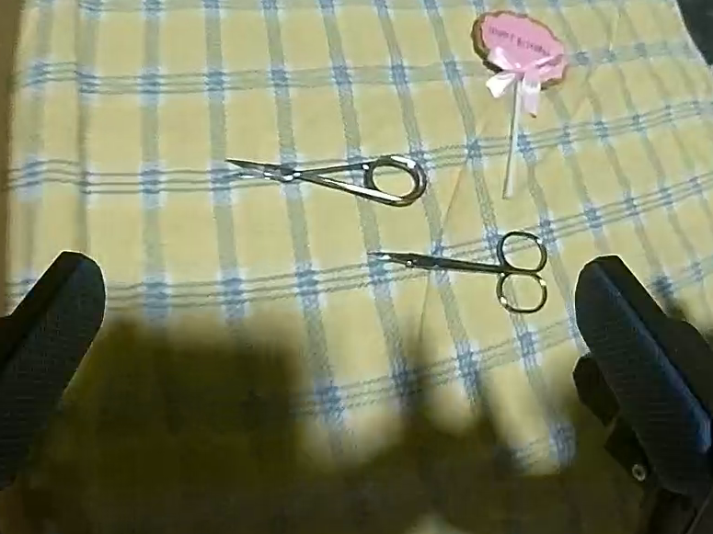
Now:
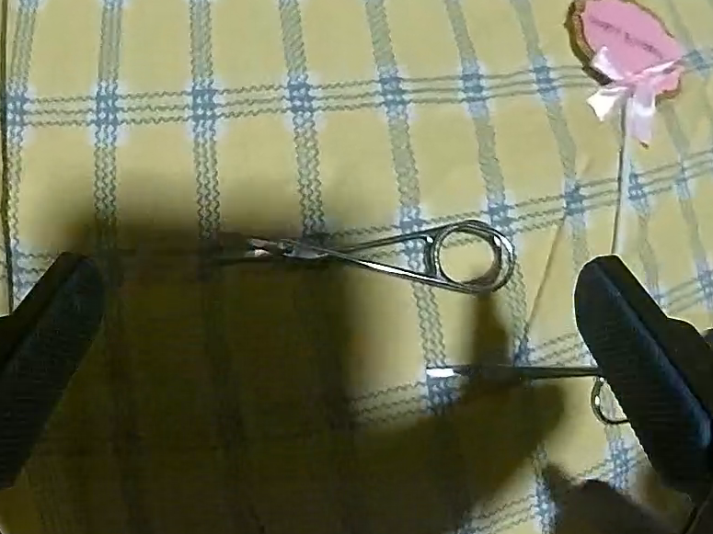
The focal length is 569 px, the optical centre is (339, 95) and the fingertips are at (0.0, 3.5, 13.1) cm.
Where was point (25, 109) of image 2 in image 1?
[93, 83]
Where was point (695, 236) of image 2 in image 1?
[580, 182]
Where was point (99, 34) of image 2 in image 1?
[144, 37]
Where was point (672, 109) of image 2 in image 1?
[557, 92]
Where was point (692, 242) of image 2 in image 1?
[577, 186]
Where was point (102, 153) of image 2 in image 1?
[148, 111]
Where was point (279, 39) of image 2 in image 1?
[265, 42]
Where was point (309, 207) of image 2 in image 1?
[285, 146]
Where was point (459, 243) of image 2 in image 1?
[388, 172]
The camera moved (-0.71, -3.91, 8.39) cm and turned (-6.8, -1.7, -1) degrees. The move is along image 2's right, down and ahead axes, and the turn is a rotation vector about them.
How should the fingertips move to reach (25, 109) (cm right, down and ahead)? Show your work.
Same point in image 1: (93, 83)
Lens distortion: noticeable, but triangulation still works here
Corrected for the turn = (93, 83) rotated by (6.8, 1.7, 1) degrees = (111, 11)
Shift in y = 11 - 109 = -98 px
Pixels from centre = 11 - 95 = -84 px
Depth = (focal length * move down - pixels from centre * move ahead) / shift = (569 * (-3.91) - (-84) * 8.39) / (-98) = (-2224.79 - (-704.76)) / (-98) = -1520.03 / (-98) = 15.5 cm
Right of the camera: about -9.6 cm
Down from the camera: about 0.4 cm
Offset = (right, down, depth) - fingertips = (-9.6, 0.4, 15.5) - (0.0, 3.5, 13.1) = (-9.6, -3.1, 2.4) cm
Between the fingers? no
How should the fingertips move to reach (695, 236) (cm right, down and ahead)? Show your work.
Same point in image 1: (580, 182)
Lens distortion: too large to triangulate
Depth: about 18.0 cm
Right of the camera: about 13.5 cm
Down from the camera: about 5.4 cm
Offset = (right, down, depth) - fingertips = (13.5, 5.4, 18.0) - (0.0, 3.5, 13.1) = (13.5, 1.9, 4.9) cm
Between the fingers? no
